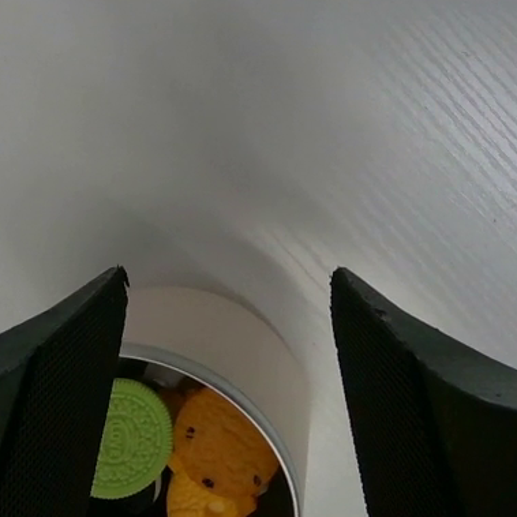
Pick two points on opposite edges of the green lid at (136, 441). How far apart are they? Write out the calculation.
Actual size ≈ 4.3 cm
Edges: (126, 496), (147, 388)
Size in pixels = sqrt((147 - 126)^2 + (496 - 388)^2) = 110 px
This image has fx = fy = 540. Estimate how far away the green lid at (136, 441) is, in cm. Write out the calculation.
Depth = focal length * actual size / size in pixels = 540 * 4.3 / 110 = 21.1 cm
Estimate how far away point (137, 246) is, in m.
0.232
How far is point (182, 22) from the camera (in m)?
0.205
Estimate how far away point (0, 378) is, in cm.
7.6
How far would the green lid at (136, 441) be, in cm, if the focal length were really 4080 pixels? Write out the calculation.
Depth = focal length * actual size / size in pixels = 4080 * 4.3 / 110 = 159.5 cm
